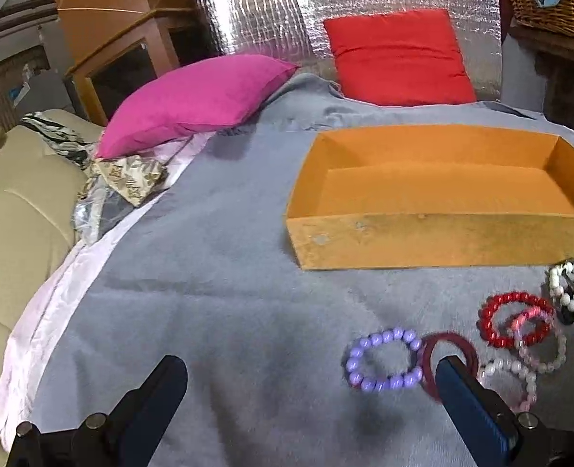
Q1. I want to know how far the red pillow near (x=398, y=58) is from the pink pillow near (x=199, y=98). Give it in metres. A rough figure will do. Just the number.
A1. 0.59

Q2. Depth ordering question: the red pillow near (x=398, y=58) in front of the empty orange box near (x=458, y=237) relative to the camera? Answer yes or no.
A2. No.

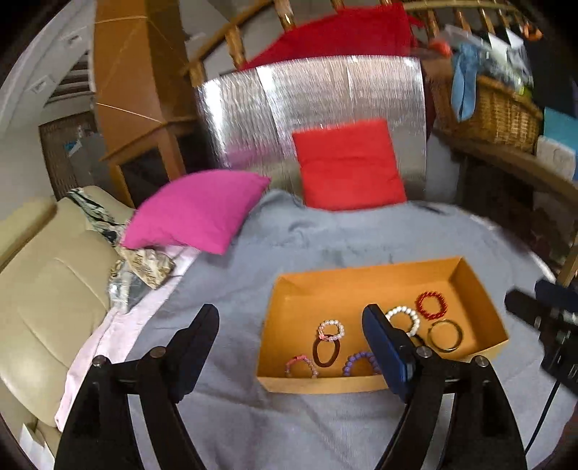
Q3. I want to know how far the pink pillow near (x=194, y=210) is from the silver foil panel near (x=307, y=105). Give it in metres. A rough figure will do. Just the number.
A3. 0.66

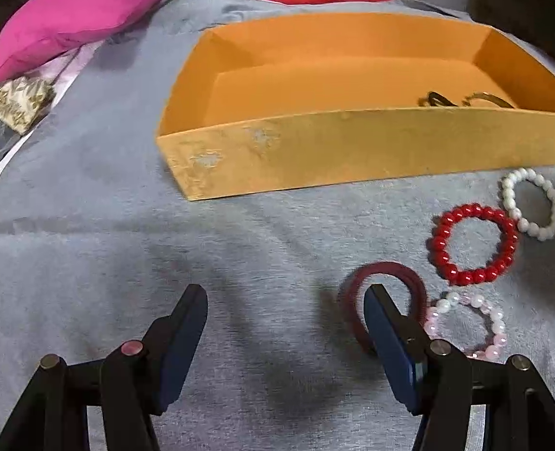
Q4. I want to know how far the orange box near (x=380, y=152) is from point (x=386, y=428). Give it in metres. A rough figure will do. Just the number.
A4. 0.16

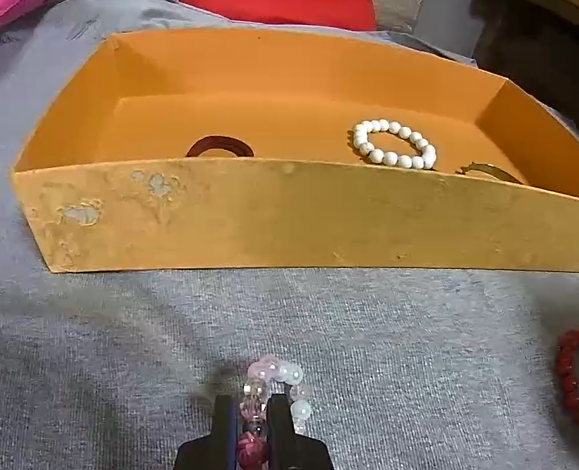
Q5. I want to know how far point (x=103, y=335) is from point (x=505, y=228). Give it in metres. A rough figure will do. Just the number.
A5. 0.20

